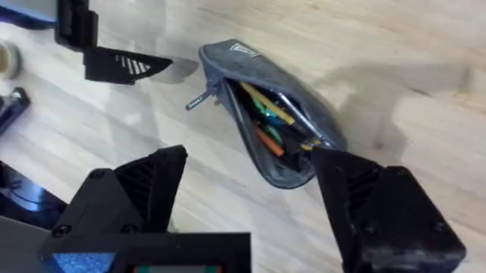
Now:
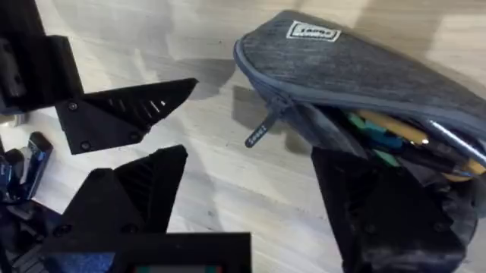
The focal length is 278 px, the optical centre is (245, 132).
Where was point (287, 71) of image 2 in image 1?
[223, 61]
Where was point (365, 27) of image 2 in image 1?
[275, 58]
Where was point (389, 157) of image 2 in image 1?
[275, 132]
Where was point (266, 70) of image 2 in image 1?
[213, 59]
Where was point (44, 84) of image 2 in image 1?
[81, 34]
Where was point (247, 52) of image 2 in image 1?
[206, 50]
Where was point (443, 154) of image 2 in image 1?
[301, 132]
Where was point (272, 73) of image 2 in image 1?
[215, 61]
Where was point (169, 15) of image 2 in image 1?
[163, 25]
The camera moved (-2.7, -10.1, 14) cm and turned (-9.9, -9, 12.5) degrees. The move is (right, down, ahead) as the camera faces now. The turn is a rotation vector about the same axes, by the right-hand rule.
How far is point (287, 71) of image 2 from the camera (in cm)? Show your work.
In image 1: (223, 61)
Lens distortion: small
Corrected for the turn = (223, 61) rotated by (9.9, 9, -12.5) degrees = (245, 10)
Shift in y = 10 - 71 = -61 px
Pixels from centre = 10 - 132 = -122 px
Depth = (focal length · move down - pixels from centre · move ahead) / shift = (278 · (-10.1) - (-122) · 14) / (-61) = (-2807.8 - (-1708)) / (-61) = -1099.8 / (-61) = 18.0 cm
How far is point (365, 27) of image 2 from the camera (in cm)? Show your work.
In image 1: (275, 58)
Lens distortion: small
Corrected for the turn = (275, 58) rotated by (9.9, 9, -12.5) degrees = (300, -9)
Shift in x = 300 - 365 = -65 px
Pixels from centre = 300 - 245 = 55 px
Depth = (focal length · move right - pixels from centre · move ahead) / shift = (278 · (-2.7) - 55 · 14) / (-65) = (-750.6 - 770) / (-65) = -1520.6 / (-65) = 23.4 cm
